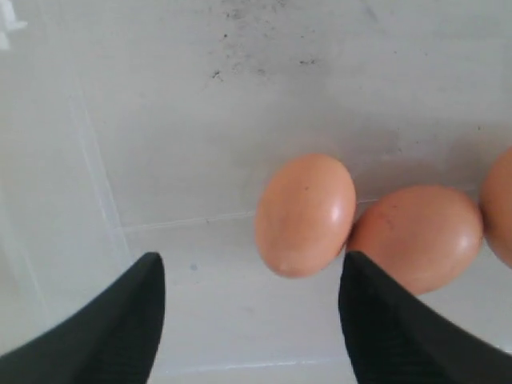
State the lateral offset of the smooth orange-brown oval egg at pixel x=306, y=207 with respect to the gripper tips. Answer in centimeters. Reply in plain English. Taken left-right from the claw, the smooth orange-brown oval egg at pixel x=306, y=207 is located 2.2 centimeters right.
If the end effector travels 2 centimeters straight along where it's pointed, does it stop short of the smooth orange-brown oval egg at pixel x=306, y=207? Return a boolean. true
